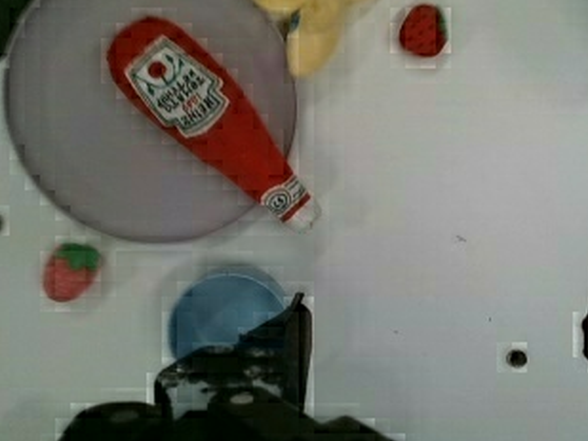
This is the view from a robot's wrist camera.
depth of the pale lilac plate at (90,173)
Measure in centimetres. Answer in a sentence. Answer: The scene depth at the pale lilac plate at (90,173) is 49.8 centimetres.
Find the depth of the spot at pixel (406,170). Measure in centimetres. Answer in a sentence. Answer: The spot at pixel (406,170) lies at roughly 53.1 centimetres from the camera.
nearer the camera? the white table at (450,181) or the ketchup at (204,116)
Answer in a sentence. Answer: Weighing the white table at (450,181) against the ketchup at (204,116) for camera distance, the nearer is the ketchup.
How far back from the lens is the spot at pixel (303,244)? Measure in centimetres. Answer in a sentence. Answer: The camera's distance to the spot at pixel (303,244) comes out to 52.8 centimetres.
